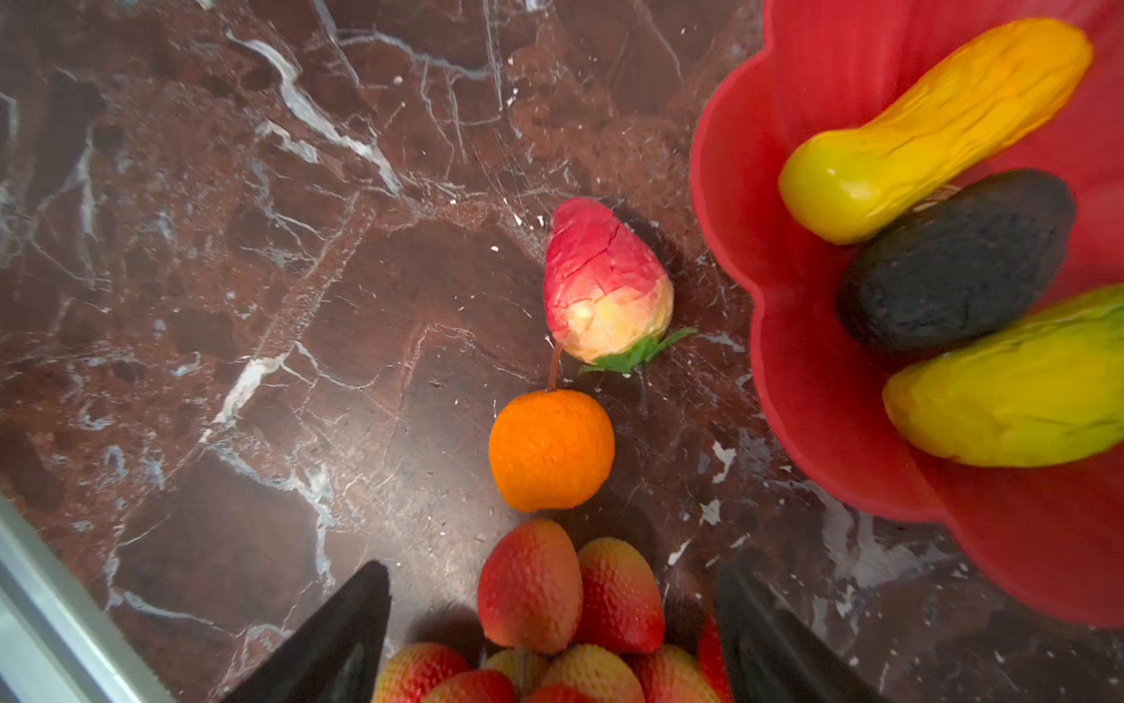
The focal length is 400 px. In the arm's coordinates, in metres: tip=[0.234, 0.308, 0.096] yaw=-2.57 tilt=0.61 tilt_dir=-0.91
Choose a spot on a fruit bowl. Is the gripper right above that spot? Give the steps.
Fruit bowl: at (786, 269)
Spot straight below the gripper: (550, 525)
Error right in the picture ≈ 0.105 m
Error up in the picture ≈ 0.097 m
Picture right, in the arm's axes = (cos(yaw), sin(yaw)) = (cos(-2.57), sin(-2.57)) = (-0.841, -0.541)
Picture up, in the arm's axes = (-sin(yaw), cos(yaw)) = (0.541, -0.841)
Move = error right * picture right + error up * picture up = 0.105 * (-0.841, -0.541) + 0.097 * (0.541, -0.841) = (-0.036, -0.138) m
Target = tip + move = (0.234, 0.308) + (-0.036, -0.138) = (0.198, 0.170) m
Distance to move = sqrt((-0.036)^2 + (-0.138)^2) = 0.143 m
Lined up (within 0.02 m)? 0.143 >= 0.02, so no
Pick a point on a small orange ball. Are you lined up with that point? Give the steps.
Small orange ball: at (552, 447)
Spot straight below the gripper: (550, 525)
Error right in the picture ≈ 0.001 m
Error up in the picture ≈ 0.026 m
Picture right, in the arm's axes = (cos(yaw), sin(yaw)) = (cos(-2.57), sin(-2.57)) = (-0.841, -0.541)
Picture up, in the arm's axes = (-sin(yaw), cos(yaw)) = (0.541, -0.841)
Move = error right * picture right + error up * picture up = 0.001 * (-0.841, -0.541) + 0.026 * (0.541, -0.841) = (0.013, -0.022) m
Target = tip + move = (0.234, 0.308) + (0.013, -0.022) = (0.247, 0.286) m
Distance to move = sqrt(0.013^2 + (-0.022)^2) = 0.026 m
Lined up (within 0.02 m)? 0.026 >= 0.02, so no
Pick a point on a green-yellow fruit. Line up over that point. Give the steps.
Green-yellow fruit: at (1016, 401)
Spot straight below the gripper: (550, 525)
Error right in the picture ≈ 0.152 m
Error up in the picture ≈ 0.040 m
Picture right, in the arm's axes = (cos(yaw), sin(yaw)) = (cos(-2.57), sin(-2.57)) = (-0.841, -0.541)
Picture up, in the arm's axes = (-sin(yaw), cos(yaw)) = (0.541, -0.841)
Move = error right * picture right + error up * picture up = 0.152 * (-0.841, -0.541) + 0.040 * (0.541, -0.841) = (-0.106, -0.116) m
Target = tip + move = (0.234, 0.308) + (-0.106, -0.116) = (0.128, 0.192) m
Distance to move = sqrt((-0.106)^2 + (-0.116)^2) = 0.157 m
Lined up to begin with (within 0.02 m)? 0.157 >= 0.02, so no
